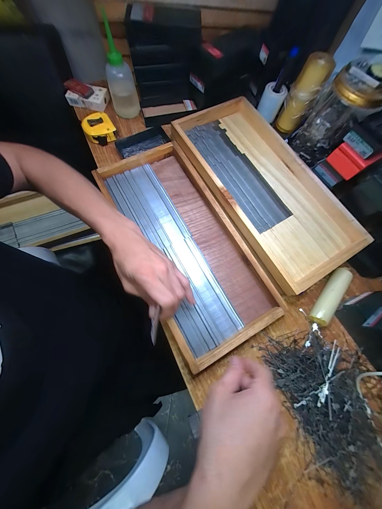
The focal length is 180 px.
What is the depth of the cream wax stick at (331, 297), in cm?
34.4
